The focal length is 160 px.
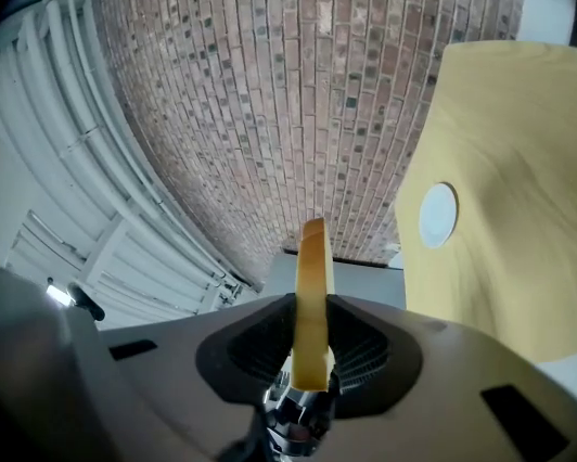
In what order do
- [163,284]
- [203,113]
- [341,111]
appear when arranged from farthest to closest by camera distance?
[163,284] > [203,113] > [341,111]

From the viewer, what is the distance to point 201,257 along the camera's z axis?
6.830 ft

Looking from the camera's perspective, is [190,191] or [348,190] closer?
[348,190]

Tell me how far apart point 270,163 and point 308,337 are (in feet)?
3.11

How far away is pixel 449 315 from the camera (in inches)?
8.47

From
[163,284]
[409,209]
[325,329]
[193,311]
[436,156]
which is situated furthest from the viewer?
[193,311]

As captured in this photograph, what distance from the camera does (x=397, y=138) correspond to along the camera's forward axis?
0.58 metres

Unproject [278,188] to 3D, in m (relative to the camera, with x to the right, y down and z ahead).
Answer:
(-0.072, -0.284, 1.069)

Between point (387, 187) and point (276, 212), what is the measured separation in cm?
82.7

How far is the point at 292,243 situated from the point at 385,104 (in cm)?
138.3

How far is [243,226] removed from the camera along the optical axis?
5.360 ft

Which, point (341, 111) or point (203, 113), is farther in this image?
point (203, 113)

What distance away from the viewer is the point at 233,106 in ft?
2.23

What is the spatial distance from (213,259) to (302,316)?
2492 mm

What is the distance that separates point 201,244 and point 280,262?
1.16 m

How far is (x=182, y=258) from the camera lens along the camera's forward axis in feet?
5.89

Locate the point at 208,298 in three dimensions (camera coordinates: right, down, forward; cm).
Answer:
(-151.3, 127.6, 289.3)

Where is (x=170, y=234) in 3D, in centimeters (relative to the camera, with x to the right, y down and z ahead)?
(-129.2, 5.6, 163.5)

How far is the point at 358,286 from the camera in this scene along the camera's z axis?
1.42 metres

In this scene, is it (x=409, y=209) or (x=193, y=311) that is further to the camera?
(x=193, y=311)

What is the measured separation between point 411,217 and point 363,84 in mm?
547

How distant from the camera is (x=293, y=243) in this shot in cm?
165.6

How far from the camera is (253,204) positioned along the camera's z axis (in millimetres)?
1290
